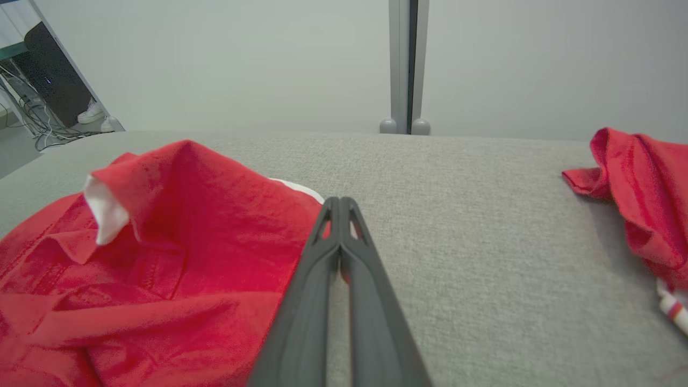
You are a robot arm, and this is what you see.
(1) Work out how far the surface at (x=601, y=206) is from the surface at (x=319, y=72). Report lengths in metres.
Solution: Best guess: 0.526 m.
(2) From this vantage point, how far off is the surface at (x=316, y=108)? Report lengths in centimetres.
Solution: Roughly 62.8 cm.
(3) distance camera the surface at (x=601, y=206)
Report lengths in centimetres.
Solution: Somewhere near 18.7 cm.
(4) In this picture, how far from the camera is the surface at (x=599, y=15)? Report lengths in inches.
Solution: 14.6 in.
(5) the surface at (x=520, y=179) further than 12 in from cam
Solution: no
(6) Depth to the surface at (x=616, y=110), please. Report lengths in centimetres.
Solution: Around 44.3 cm.
